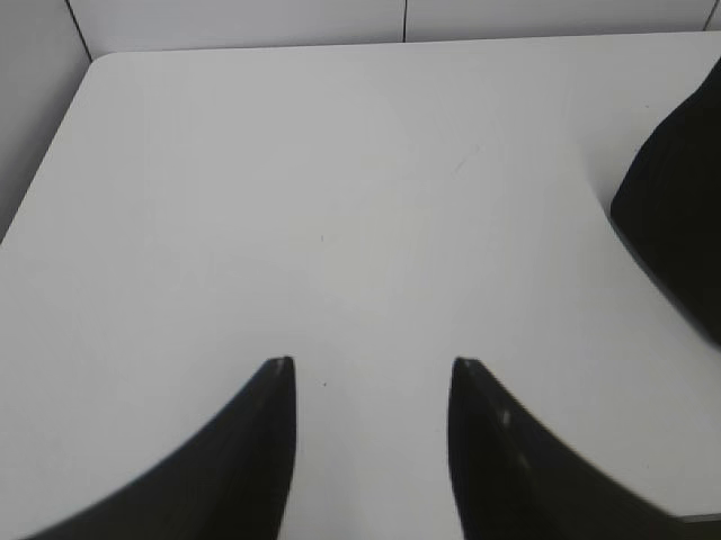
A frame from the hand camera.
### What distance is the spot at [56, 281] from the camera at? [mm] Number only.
410

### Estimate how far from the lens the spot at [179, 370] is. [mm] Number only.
362

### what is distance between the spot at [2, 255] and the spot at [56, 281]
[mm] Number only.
56

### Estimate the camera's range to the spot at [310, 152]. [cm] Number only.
51.3

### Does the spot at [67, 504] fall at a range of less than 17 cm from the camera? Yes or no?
no

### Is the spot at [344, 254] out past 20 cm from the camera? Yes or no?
yes

